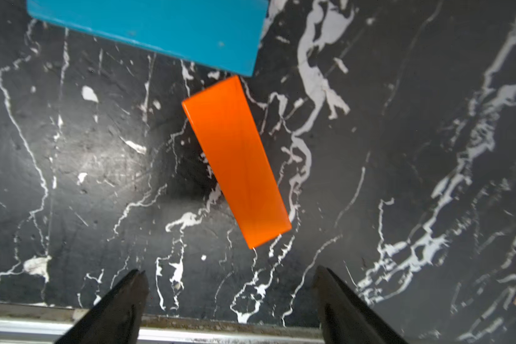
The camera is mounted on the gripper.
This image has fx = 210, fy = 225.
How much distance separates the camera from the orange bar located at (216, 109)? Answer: Looks like 9.8 cm.
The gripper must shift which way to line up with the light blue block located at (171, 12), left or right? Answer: Left.
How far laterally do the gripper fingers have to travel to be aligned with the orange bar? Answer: 0.9 cm left or so.
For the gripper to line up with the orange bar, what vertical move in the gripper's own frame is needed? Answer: Go 6.3 cm up.
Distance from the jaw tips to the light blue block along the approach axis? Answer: Roughly 3.7 cm ahead of the tips.
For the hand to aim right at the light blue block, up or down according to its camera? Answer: Needs to go up.
